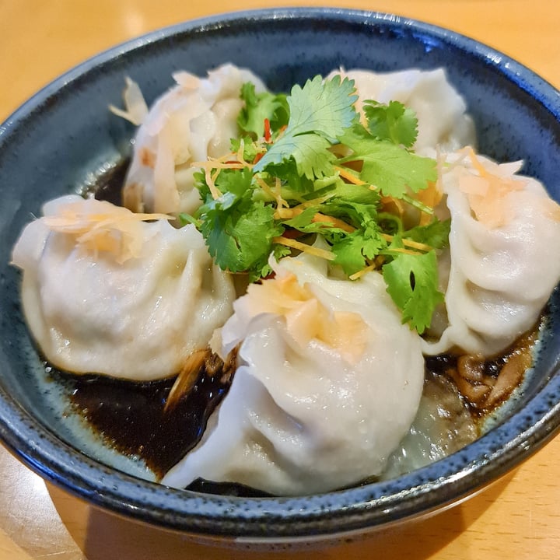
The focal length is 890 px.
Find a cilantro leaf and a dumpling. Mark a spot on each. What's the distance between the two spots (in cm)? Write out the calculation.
Cilantro leaf: pixel (237, 223), depth ≈ 22.2 cm
Dumpling: pixel (311, 386), depth ≈ 20.4 cm
Offset across the image ≈ 4.2 cm
Depth offset = 22.2 - 20.4 = 1.8 cm
Total distance = √(offset across the image² + depth offset²) = √(4.2² + 1.8²) = 4.6 cm
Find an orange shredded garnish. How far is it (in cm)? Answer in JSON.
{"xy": [304, 247], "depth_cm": 22.4}
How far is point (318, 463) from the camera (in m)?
0.201
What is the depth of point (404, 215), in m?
0.237
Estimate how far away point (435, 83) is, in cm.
26.7
